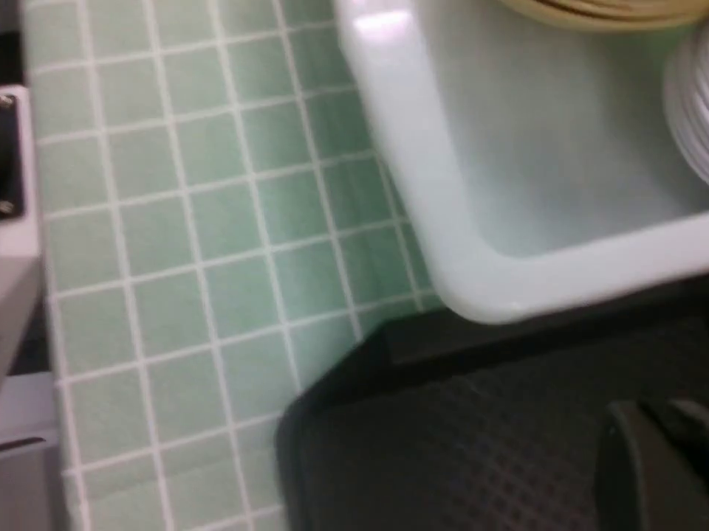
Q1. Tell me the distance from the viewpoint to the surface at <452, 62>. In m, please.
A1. 0.432 m, roughly.

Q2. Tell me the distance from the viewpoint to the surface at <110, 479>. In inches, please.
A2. It's 14.1 in away.

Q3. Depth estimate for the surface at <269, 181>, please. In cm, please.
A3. Looks like 41.0 cm.

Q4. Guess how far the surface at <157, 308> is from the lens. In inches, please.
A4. It's roughly 15.2 in from the lens.

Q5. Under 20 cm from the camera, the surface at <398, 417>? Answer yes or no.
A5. No

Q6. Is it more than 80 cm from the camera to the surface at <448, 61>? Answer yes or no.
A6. No

